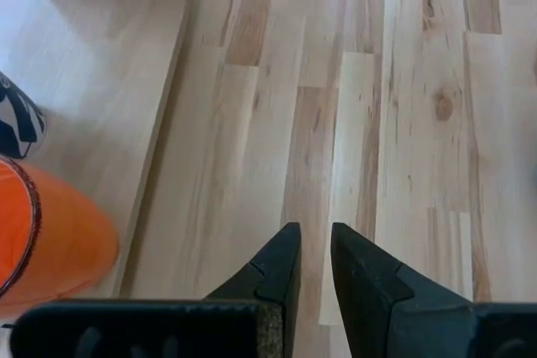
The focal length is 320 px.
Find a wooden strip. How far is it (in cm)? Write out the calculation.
Location: (247, 41)
Edges: (234, 29), (263, 34)
Size in the image = sqrt((263 - 234)**2 + (34 - 29)**2) = 29 px
Actual size ~ 3.4 cm
Distance from the camera = focal length * actual size / size in the image = 320 * 3.4 / 29 = 37.5 cm
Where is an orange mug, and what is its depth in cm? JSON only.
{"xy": [44, 243], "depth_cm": 15.8}
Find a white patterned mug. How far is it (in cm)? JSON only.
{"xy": [8, 124], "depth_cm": 24.6}
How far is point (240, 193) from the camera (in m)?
0.31
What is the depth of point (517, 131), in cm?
32.4
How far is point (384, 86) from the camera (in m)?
0.34
